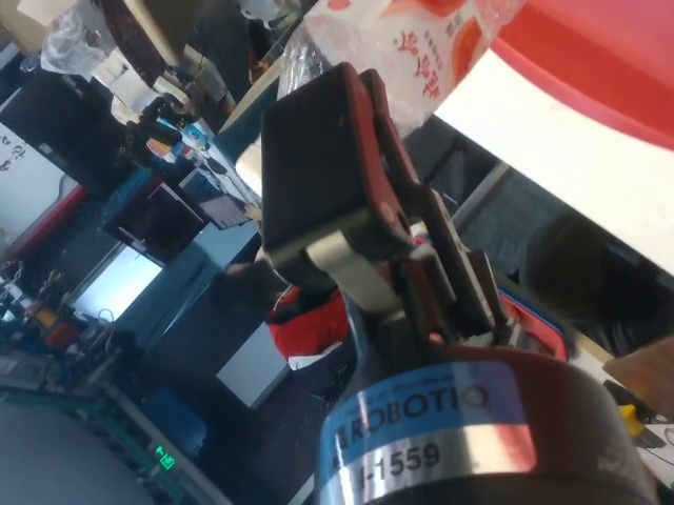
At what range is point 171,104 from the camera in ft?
6.870

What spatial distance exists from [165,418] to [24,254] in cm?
169.3

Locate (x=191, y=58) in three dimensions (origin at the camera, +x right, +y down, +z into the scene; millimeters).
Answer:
(-501, -698, 2184)

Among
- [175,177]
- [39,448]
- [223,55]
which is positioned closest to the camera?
[223,55]

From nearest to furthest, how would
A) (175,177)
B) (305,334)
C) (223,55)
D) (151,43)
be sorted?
(151,43)
(223,55)
(305,334)
(175,177)

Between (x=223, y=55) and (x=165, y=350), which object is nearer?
(x=223, y=55)

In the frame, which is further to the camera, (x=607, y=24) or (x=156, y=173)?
(x=156, y=173)

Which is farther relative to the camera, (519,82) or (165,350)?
(165,350)

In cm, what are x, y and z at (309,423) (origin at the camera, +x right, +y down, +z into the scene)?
(-23.3, 124.4, 499.4)

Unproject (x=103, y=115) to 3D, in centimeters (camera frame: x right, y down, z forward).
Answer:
(-97.5, -61.8, 267.6)

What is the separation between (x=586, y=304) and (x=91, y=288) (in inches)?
164.94

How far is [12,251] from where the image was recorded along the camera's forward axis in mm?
4912

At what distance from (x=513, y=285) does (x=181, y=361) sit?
13.670 feet

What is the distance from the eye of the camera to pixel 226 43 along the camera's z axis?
2.435 m

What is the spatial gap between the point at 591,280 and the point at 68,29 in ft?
4.846

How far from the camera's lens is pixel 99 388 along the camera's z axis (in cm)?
445.8

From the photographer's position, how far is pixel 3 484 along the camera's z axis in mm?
3264

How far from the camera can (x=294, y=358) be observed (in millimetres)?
2673

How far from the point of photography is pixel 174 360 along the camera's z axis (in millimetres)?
4995

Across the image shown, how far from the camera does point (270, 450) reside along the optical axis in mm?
5017

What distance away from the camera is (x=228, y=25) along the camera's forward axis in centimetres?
241.6

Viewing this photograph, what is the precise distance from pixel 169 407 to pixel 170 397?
77 mm

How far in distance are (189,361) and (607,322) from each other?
151.77 inches
